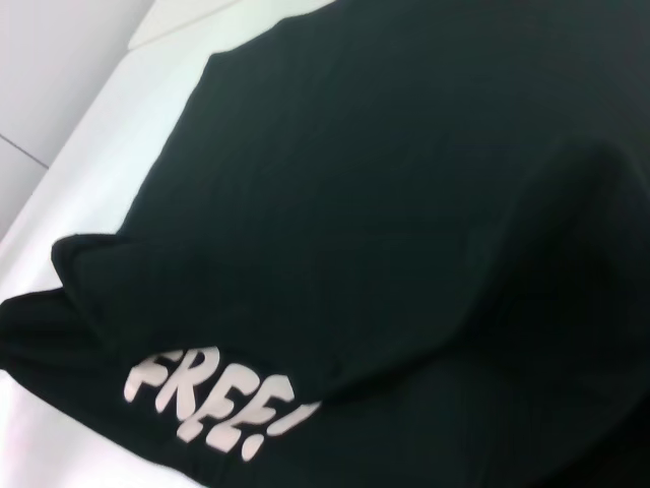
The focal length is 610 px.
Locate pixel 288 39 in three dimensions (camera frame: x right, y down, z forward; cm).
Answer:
(-4.0, -19.9, 59.4)

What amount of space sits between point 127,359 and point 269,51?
33.3 centimetres

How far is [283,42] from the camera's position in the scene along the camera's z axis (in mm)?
597

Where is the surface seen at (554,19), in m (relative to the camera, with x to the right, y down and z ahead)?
(0.133, -0.134, 0.369)

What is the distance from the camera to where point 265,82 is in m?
0.574

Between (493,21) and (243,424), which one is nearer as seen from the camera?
(243,424)

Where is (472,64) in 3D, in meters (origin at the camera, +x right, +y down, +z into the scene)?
(0.090, -0.116, 0.394)

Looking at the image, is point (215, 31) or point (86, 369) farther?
point (215, 31)

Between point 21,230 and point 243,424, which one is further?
point 21,230

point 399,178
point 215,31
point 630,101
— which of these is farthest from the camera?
point 215,31

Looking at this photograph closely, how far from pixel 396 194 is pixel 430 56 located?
0.387 feet

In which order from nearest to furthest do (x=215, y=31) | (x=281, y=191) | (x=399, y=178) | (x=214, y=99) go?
(x=399, y=178)
(x=281, y=191)
(x=214, y=99)
(x=215, y=31)

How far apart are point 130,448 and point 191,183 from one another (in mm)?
237

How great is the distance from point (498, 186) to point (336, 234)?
0.108m

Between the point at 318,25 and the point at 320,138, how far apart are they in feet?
0.537

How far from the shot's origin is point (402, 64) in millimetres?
446

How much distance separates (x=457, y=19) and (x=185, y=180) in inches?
10.58

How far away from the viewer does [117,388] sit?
1.394 ft

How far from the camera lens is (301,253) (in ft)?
1.313

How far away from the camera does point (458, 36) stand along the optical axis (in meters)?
0.420

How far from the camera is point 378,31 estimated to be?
1.625ft

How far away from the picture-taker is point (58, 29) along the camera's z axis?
3.140 feet

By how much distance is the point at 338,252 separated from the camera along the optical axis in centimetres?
37.9
